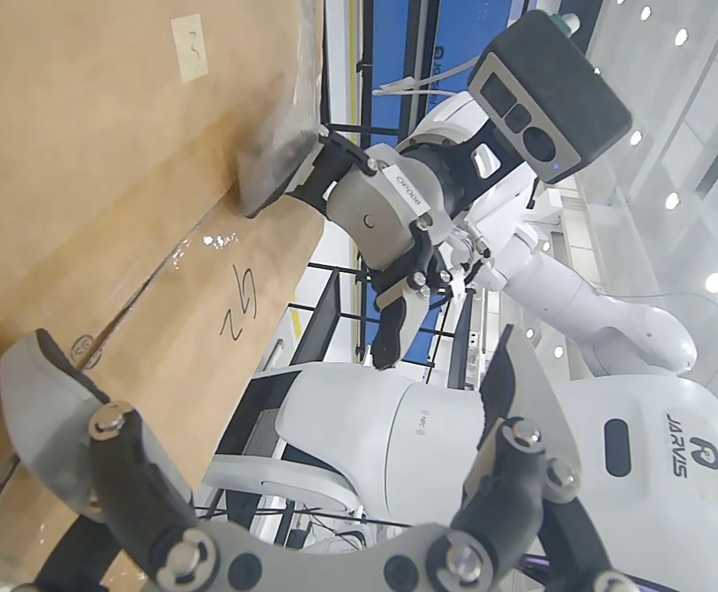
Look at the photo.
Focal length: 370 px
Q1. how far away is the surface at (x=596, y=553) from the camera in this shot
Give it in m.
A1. Close to 0.068 m.

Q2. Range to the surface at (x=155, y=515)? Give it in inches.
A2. Depth: 2.2 in.

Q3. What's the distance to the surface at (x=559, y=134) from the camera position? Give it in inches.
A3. About 6.5 in from the camera.

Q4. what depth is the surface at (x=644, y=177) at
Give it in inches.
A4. The depth is 186.2 in.

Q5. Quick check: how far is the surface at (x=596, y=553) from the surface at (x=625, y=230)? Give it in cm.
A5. They're about 595.2 cm apart.

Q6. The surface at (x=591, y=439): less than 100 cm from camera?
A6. Yes

